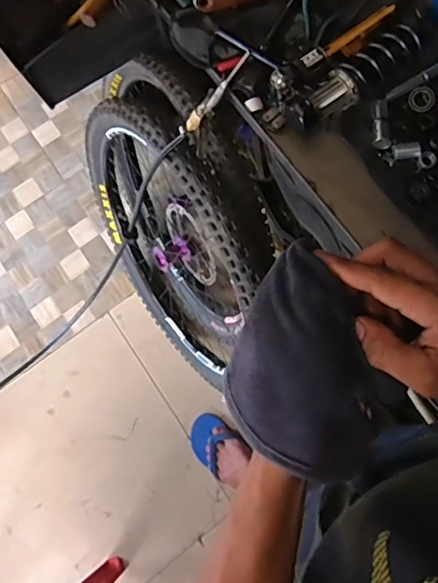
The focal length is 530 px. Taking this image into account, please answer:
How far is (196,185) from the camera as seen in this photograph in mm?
874

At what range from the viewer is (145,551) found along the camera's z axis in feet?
4.857

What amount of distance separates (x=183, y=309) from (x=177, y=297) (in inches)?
1.28

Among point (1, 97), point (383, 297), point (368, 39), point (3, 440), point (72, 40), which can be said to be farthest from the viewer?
point (1, 97)

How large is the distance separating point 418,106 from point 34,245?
49.31 inches

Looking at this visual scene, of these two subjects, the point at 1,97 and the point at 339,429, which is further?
the point at 1,97

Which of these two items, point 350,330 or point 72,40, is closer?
point 350,330

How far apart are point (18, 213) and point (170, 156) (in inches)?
34.64

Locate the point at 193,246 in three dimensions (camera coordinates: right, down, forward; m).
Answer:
(-0.050, -0.106, 1.188)

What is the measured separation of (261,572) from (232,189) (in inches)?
24.17

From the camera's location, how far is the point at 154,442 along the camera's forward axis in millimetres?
1509

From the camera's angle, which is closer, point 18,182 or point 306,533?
point 306,533

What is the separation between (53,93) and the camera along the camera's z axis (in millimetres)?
918

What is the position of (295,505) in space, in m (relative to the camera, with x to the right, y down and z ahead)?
(0.056, 0.145, 0.399)

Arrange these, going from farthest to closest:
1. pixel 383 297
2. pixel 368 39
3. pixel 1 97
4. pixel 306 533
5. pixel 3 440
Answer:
pixel 1 97, pixel 3 440, pixel 368 39, pixel 306 533, pixel 383 297

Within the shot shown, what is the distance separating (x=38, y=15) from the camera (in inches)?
39.11

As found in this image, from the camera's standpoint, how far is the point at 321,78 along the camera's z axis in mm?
641

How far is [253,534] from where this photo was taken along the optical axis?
0.385m

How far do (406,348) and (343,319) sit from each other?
4.5cm

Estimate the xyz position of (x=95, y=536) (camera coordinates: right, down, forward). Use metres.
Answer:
(-0.286, 0.579, 1.488)

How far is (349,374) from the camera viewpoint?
37.4cm

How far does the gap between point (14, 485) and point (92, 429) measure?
0.713ft

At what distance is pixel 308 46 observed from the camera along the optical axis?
635mm
